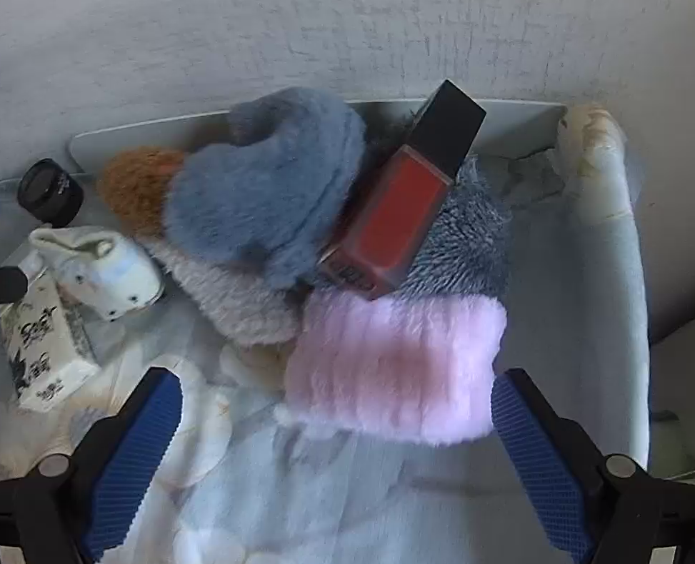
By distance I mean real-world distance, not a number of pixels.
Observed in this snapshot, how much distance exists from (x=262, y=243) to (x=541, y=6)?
124mm

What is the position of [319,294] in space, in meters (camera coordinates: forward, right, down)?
(0.162, -0.010, 0.005)

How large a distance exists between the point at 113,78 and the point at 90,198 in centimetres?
9.6

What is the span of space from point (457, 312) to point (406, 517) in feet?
0.288

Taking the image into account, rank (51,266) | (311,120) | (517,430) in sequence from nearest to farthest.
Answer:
(517,430), (311,120), (51,266)

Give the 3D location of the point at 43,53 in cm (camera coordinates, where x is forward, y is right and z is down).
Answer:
(14.7, -14.1, -10.4)

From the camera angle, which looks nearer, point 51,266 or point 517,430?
point 517,430

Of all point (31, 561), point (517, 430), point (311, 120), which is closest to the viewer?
point (31, 561)

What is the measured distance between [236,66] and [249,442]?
0.157m

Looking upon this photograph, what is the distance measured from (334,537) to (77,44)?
0.240 metres

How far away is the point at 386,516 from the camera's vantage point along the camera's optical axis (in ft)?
0.532

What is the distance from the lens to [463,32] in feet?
0.441

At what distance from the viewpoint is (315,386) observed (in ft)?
0.506

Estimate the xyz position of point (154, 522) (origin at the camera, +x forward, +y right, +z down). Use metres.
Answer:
(0.168, -0.087, 0.114)

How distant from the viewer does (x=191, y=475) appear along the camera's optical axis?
0.174 m

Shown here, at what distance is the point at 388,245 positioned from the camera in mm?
131

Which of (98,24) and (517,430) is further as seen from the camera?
(98,24)

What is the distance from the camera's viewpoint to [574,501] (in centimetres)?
6.7

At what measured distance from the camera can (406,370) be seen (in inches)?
5.74

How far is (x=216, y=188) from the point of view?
125 mm

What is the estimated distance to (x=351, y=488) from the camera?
0.556 feet

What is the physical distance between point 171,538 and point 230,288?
0.121m

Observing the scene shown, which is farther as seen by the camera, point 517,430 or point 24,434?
point 24,434
